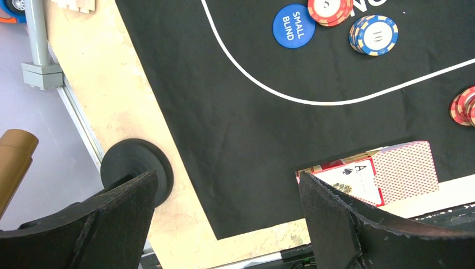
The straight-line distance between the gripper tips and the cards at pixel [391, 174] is 9 inches.
